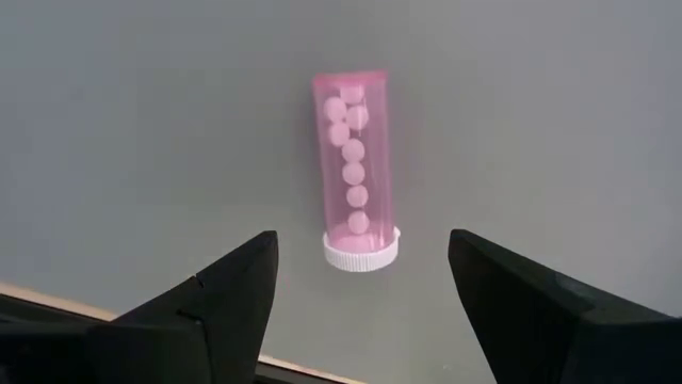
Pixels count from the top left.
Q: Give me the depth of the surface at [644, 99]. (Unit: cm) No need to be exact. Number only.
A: 13
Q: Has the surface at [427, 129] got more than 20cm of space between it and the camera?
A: no
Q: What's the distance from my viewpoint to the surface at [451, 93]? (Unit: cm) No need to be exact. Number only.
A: 12
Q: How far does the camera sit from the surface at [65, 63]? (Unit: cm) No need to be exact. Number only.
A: 11
